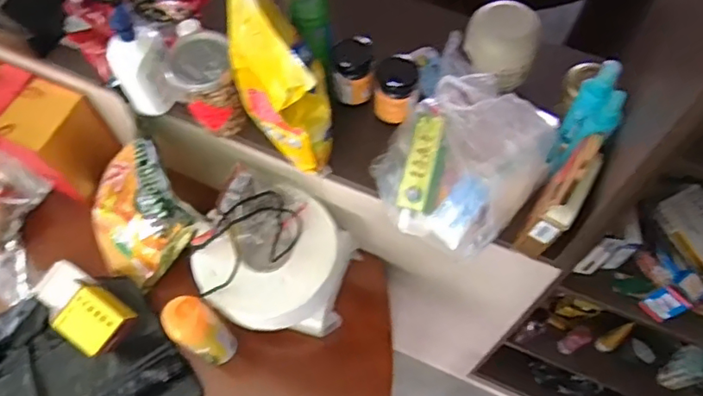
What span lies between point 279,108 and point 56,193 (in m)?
0.623

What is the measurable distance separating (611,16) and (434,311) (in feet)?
2.346

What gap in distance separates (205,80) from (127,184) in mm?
283

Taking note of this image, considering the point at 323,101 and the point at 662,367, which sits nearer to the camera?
the point at 323,101

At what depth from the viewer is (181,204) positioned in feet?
2.820

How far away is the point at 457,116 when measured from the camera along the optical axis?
72.9 centimetres

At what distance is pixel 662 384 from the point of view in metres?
1.108

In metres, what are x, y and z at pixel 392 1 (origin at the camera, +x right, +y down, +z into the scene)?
(0.081, -0.390, 1.122)

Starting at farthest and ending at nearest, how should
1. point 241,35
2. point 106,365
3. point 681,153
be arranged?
1. point 106,365
2. point 241,35
3. point 681,153

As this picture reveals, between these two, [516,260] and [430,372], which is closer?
[516,260]

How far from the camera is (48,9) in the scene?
0.933 meters

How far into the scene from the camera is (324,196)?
0.954m

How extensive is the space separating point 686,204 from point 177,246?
2.657ft

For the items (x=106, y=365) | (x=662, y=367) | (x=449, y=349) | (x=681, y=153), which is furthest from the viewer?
(x=449, y=349)

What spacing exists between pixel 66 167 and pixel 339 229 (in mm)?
509

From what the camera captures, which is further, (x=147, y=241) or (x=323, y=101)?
(x=147, y=241)

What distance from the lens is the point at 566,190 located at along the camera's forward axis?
2.206 ft

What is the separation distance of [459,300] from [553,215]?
55.0 cm

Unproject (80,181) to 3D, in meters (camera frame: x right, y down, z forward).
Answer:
(-0.506, -0.030, 1.062)

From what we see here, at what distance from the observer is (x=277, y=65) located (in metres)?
0.672

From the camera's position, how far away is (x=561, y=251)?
764mm

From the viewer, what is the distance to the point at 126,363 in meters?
0.988

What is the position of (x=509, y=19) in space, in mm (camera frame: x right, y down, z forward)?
(225, -254, 800)
